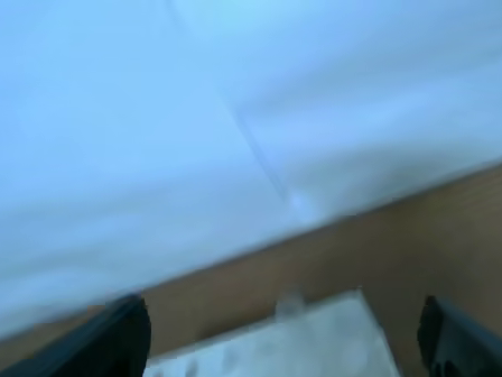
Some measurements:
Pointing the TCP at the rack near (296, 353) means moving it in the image down.
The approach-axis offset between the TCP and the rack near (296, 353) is 0.10 m.
